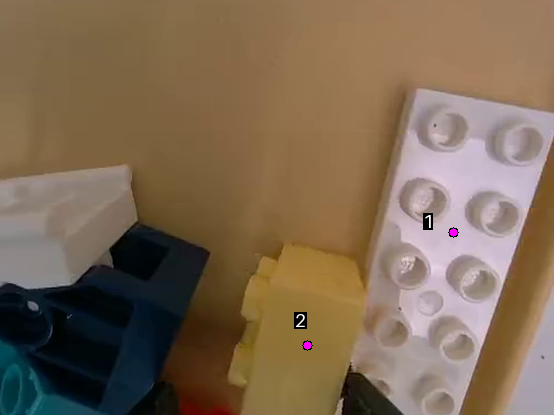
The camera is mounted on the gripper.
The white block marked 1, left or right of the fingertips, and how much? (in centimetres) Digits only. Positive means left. -4.6
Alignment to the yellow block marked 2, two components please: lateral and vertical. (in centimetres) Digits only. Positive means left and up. (-1.0, 1.3)
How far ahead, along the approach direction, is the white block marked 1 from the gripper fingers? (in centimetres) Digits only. 2.4
